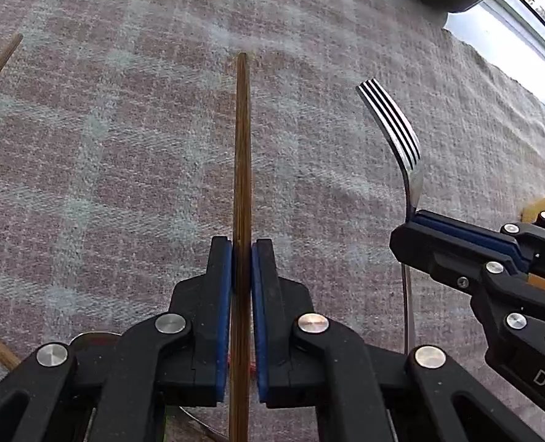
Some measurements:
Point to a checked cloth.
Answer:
(113, 11)
